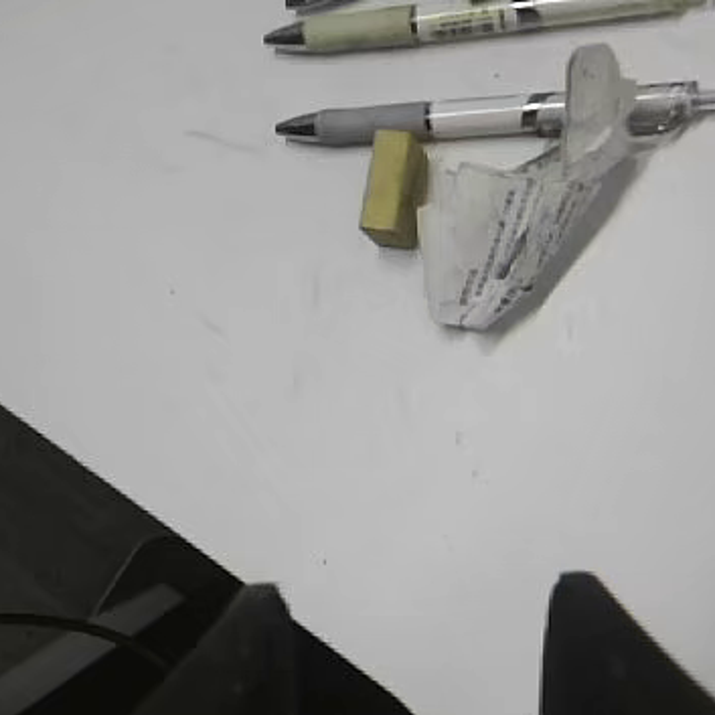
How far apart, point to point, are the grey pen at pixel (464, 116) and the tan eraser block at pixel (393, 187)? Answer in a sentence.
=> Measured in 3D, the distance from the grey pen at pixel (464, 116) to the tan eraser block at pixel (393, 187) is 3.6 cm.
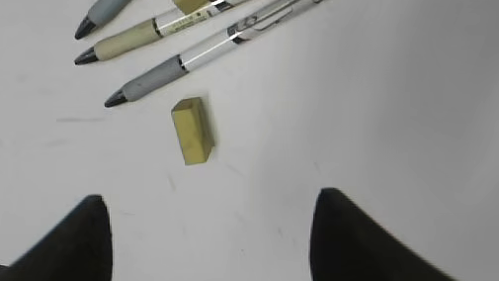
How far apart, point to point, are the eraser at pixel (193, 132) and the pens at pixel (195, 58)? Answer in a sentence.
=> Measured in 3D, the distance from the eraser at pixel (193, 132) to the pens at pixel (195, 58) is 3.9 cm.
